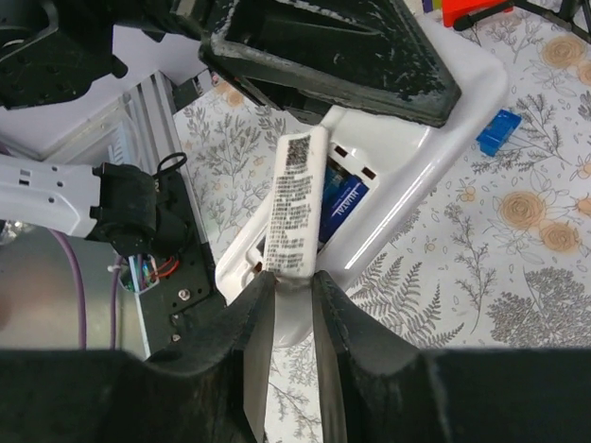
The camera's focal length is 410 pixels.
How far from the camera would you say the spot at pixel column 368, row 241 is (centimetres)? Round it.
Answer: It's about 14 cm away.
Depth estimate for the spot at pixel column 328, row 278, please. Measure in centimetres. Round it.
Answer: Somewhere near 13 cm.
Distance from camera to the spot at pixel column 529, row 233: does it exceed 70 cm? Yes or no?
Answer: no
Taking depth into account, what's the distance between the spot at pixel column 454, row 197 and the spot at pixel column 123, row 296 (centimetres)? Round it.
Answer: Just about 44 cm.
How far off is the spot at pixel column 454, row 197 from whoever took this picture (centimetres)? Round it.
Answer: 43 cm.
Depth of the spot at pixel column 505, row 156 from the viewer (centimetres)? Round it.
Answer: 42 cm.
